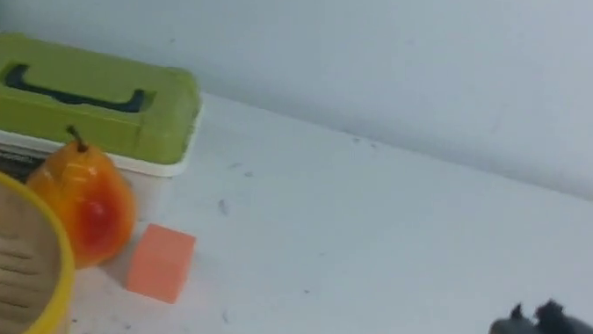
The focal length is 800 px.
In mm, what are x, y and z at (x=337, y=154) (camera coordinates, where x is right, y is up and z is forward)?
(40, 12, 776)

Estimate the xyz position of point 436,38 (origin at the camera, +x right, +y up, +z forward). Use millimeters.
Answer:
(130, 121, 769)

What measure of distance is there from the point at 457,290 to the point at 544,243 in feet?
0.421

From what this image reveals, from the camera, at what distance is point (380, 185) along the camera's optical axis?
0.742 meters

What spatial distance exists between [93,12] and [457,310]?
459mm

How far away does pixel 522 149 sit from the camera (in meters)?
0.815

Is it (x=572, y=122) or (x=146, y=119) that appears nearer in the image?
(x=146, y=119)

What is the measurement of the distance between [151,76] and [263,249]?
164mm

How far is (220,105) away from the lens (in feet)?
2.684

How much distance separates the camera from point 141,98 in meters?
0.597

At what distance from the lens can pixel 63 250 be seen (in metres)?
0.461

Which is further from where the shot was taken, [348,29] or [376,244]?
[348,29]

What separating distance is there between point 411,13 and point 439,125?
12.0 centimetres

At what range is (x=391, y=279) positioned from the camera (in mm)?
621

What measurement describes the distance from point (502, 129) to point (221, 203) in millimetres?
308

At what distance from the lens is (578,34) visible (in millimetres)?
752

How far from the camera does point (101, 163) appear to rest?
52.0 cm

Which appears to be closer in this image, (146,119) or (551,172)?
(146,119)

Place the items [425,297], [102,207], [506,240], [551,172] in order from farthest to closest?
[551,172]
[506,240]
[425,297]
[102,207]

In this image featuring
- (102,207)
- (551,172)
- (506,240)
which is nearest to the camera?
(102,207)

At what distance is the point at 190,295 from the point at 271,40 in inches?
12.68

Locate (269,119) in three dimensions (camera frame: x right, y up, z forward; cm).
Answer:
(-2.8, 4.8, 81.1)

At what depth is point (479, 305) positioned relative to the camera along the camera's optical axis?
615 mm
